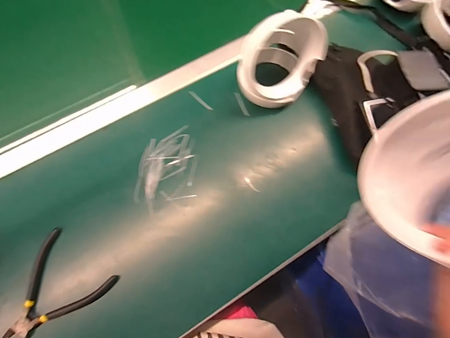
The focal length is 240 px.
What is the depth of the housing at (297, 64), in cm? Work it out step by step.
Edge pixels: (282, 11), (282, 107)
True size ≈ 15.6 cm
Apparent size = 107 − 11 = 96 px
Distance = focal length × true size / apparent size = 240 × 15.6 / 96 = 39.0 cm
